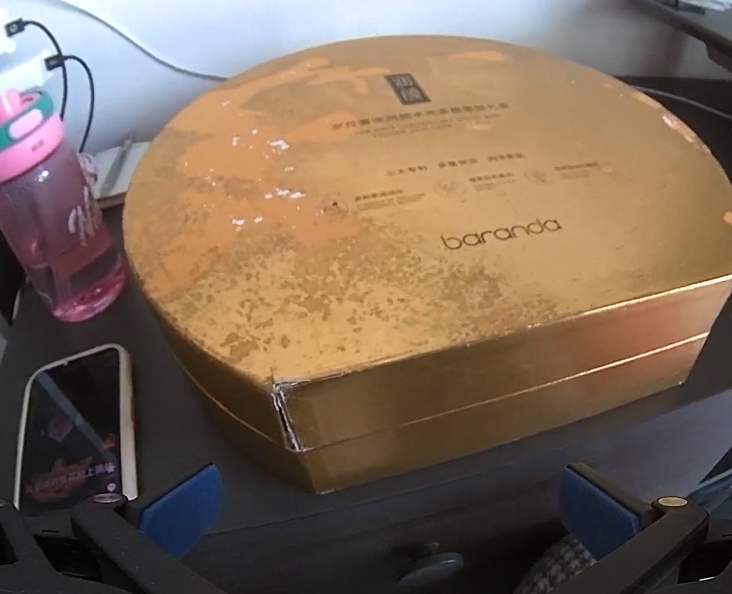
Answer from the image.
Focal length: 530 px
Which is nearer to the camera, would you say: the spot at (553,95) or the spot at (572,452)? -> The spot at (572,452).
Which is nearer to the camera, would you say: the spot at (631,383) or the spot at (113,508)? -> The spot at (113,508).
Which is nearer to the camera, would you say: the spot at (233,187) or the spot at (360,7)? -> The spot at (233,187).
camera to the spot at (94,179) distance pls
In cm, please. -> 42.6cm.
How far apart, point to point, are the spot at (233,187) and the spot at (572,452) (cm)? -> 22.5cm.
